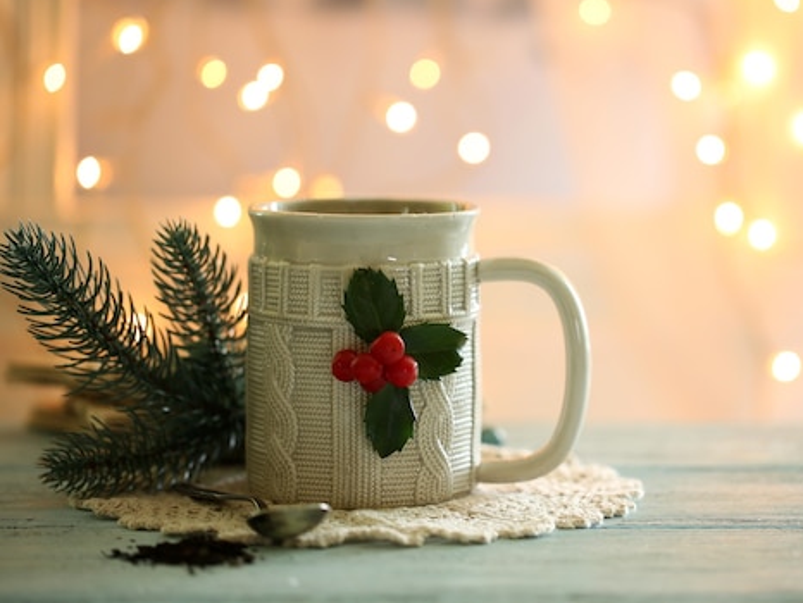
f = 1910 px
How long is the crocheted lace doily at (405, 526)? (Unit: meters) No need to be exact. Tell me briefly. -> It's about 0.21 m long.
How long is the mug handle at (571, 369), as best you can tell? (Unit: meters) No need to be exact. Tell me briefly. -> 0.08 m, roughly.
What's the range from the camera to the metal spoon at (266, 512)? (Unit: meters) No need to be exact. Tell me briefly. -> Roughly 0.67 m.
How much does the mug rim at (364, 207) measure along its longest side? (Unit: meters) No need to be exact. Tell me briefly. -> About 0.09 m.
